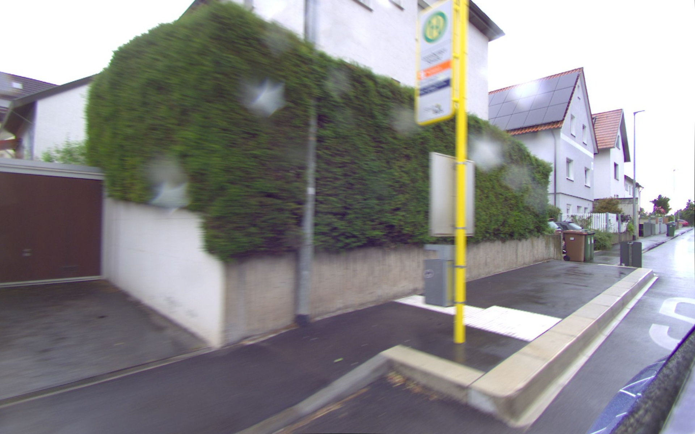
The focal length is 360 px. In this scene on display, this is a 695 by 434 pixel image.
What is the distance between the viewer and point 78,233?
24.5 ft

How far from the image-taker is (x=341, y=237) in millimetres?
4774

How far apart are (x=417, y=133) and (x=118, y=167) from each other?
16.8ft

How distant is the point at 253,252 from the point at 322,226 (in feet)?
3.22

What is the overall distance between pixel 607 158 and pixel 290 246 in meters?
33.7

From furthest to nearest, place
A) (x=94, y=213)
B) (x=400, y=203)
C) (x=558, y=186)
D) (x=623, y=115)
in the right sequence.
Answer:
(x=623, y=115)
(x=558, y=186)
(x=94, y=213)
(x=400, y=203)

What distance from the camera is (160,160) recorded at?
459cm

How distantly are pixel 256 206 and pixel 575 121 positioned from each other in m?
24.6

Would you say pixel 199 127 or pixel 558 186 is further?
pixel 558 186

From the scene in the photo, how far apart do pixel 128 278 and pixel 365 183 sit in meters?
4.63

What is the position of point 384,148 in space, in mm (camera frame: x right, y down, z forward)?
(606, -905, 5253)

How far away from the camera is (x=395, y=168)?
5.44 m

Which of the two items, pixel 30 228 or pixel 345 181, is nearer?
pixel 345 181

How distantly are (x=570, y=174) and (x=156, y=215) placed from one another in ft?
77.7

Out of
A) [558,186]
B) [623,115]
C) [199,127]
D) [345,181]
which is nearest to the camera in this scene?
[199,127]

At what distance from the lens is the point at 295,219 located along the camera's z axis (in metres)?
4.68

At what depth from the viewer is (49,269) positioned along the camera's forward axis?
713 centimetres

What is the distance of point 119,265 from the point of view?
6845mm

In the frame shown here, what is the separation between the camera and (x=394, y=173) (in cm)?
541

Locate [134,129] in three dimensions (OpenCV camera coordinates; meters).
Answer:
(-3.04, -1.17, 5.24)

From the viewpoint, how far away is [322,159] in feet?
14.7

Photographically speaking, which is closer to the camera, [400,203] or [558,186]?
[400,203]

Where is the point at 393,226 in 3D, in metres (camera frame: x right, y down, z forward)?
(0.78, 0.21, 5.57)
